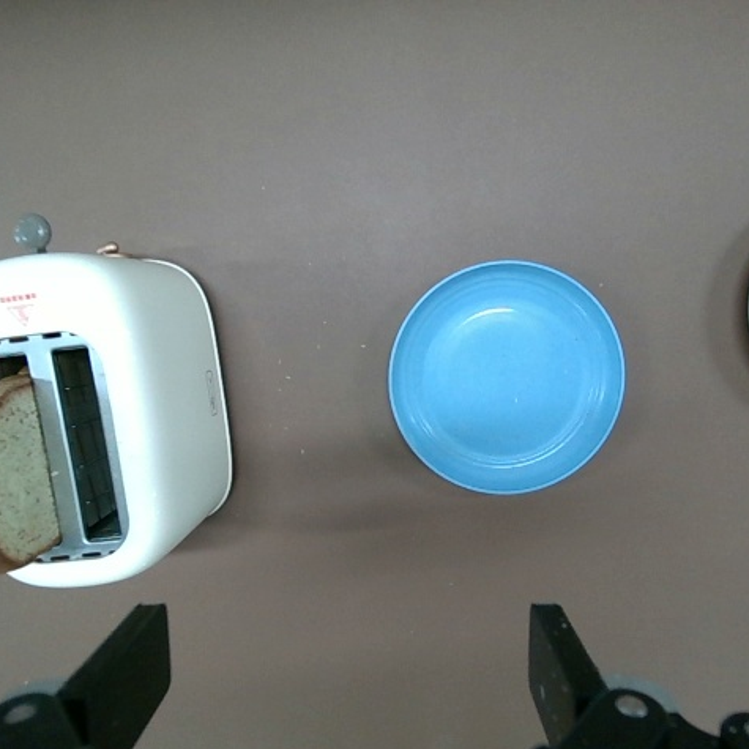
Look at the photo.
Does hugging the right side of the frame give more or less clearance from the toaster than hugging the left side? More.
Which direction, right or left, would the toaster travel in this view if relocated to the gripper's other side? Right.
